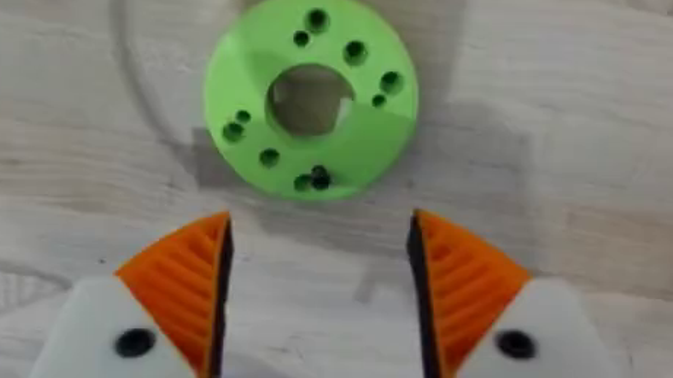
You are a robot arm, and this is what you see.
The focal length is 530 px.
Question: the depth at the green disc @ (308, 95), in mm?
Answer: It's roughly 239 mm from the lens.

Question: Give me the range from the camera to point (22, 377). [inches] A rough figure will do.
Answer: Depth: 12 in.

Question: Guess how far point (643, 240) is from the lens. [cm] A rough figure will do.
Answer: Depth: 28 cm.

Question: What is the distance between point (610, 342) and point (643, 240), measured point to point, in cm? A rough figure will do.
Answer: Around 7 cm.

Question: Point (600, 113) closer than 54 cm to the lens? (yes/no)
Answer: Yes.

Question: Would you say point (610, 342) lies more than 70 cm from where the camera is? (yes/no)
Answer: No.

